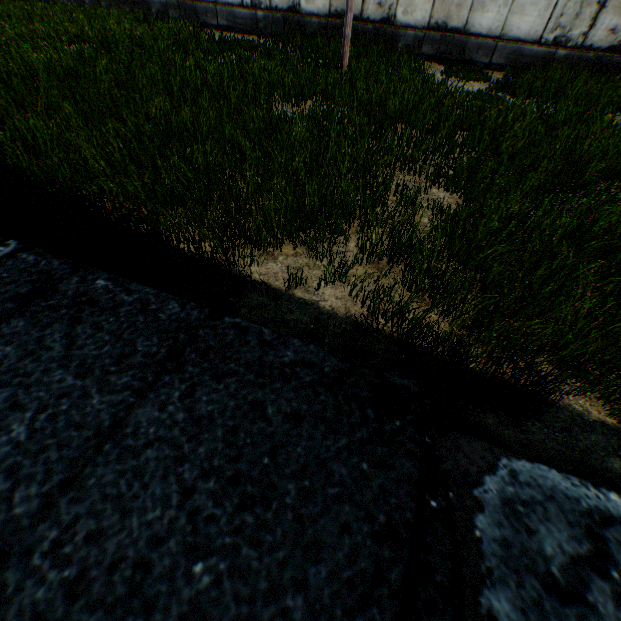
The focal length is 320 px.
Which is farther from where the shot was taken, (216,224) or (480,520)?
(216,224)

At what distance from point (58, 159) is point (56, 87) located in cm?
456

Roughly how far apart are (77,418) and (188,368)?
0.71 m

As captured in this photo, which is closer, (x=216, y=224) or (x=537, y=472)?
(x=537, y=472)

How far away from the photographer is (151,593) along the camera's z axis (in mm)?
1513

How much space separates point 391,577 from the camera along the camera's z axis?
1584 mm

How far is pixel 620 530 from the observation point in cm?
213

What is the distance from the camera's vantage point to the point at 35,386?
2172mm

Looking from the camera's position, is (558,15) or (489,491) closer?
(489,491)

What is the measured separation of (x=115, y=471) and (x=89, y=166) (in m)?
5.25

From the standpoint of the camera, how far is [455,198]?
17.8 feet

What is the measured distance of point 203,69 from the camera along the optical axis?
317 inches

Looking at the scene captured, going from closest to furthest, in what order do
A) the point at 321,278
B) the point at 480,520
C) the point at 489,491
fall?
the point at 480,520
the point at 489,491
the point at 321,278

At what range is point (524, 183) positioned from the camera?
5.47m

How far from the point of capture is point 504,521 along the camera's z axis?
6.83 feet

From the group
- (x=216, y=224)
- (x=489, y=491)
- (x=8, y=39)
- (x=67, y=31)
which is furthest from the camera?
(x=67, y=31)

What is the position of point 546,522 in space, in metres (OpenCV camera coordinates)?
(1.57, 1.41, 2.11)

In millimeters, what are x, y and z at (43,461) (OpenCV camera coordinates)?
(-1552, 878, 1871)

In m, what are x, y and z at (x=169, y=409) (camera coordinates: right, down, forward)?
(-0.92, 0.65, 2.10)

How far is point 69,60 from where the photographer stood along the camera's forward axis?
8.32m

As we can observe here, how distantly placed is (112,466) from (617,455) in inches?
152

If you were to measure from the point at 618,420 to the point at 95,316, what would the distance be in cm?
457

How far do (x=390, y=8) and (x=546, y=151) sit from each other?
962 centimetres
